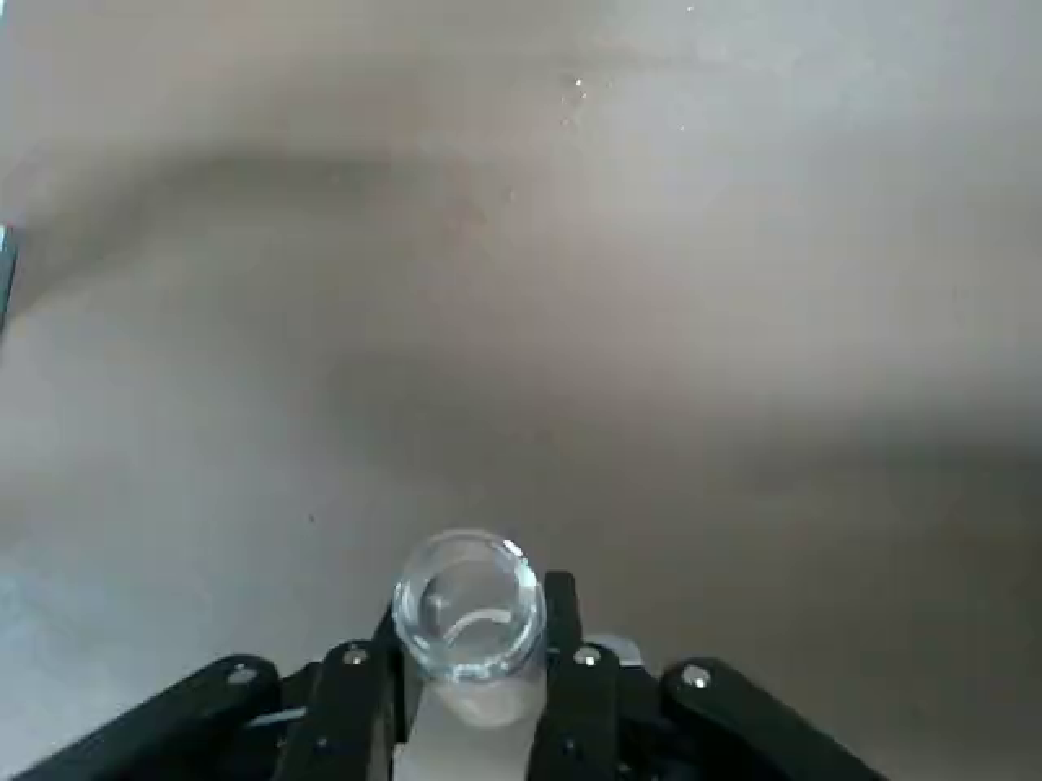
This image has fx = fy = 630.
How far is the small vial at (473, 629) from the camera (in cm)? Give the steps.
Physical span ≈ 2.8 cm
Endpoints: (396, 629), (544, 629)
Apparent span = 544 - 396 = 148 px
Depth = focal length * physical span / apparent span = 630 * 2.8 / 148 = 11.9 cm
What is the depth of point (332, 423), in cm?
32.4
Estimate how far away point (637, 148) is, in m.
0.34
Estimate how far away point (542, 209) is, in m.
0.34
